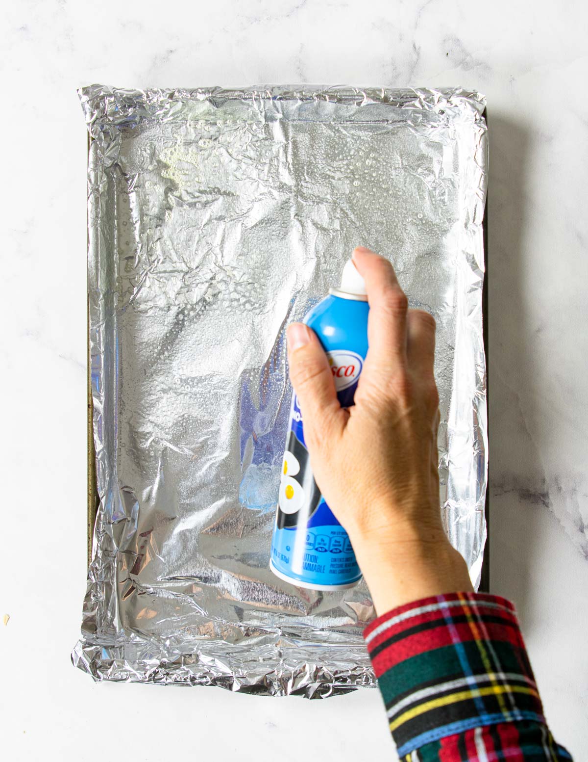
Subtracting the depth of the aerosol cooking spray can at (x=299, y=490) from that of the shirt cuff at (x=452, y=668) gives -12.1 centimeters.
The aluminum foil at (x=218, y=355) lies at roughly 59.3 centimeters from the camera.
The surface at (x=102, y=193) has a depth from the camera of 58.8 centimeters.
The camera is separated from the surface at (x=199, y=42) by 60.8 centimeters.
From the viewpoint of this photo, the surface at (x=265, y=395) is 59.3 centimeters away.
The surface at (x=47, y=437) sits 61.8 centimeters from the camera.
